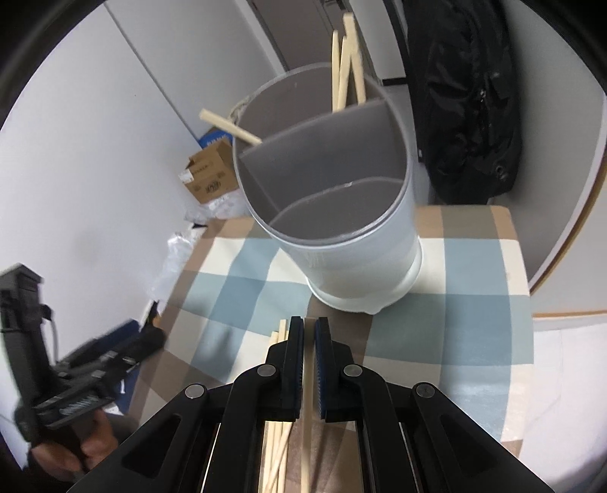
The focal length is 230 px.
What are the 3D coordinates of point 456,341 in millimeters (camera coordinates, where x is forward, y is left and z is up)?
(156, -119, -64)

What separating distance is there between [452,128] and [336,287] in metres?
0.294

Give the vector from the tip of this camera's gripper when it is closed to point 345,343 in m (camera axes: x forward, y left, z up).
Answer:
(0.065, -0.030, -0.033)

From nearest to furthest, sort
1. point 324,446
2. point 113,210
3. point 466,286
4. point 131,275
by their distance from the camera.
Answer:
1. point 324,446
2. point 466,286
3. point 113,210
4. point 131,275

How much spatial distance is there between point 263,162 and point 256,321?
0.535ft

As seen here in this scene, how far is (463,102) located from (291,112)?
239 mm

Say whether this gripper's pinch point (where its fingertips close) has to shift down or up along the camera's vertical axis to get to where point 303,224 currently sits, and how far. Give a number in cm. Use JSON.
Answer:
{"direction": "up", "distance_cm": 6.1}

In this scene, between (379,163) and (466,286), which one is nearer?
(379,163)

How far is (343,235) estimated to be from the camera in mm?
127

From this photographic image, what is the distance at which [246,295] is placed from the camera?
0.874 feet

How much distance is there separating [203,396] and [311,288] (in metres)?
0.173

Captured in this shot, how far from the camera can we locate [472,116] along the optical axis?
212 millimetres

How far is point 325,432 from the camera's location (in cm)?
15.4

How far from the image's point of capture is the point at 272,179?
0.529 ft

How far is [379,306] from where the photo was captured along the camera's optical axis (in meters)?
0.190

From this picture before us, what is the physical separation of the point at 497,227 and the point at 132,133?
1.289 metres

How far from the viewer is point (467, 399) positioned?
0.412ft

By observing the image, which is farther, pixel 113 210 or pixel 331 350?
pixel 113 210

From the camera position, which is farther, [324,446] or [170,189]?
[170,189]

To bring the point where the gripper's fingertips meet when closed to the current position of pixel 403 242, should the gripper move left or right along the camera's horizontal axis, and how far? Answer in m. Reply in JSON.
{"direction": "right", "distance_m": 0.062}

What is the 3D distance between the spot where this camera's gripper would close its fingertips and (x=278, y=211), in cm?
8.1

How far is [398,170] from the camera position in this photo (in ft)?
0.437

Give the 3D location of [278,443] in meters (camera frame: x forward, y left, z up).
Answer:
(0.155, 0.028, -0.155)

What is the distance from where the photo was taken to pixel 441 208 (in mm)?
232

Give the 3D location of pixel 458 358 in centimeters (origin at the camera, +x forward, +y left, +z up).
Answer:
(14.8, -11.8, -7.6)

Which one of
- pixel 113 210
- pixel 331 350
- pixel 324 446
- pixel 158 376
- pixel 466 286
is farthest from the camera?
pixel 113 210

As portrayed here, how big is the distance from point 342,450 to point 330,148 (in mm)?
229
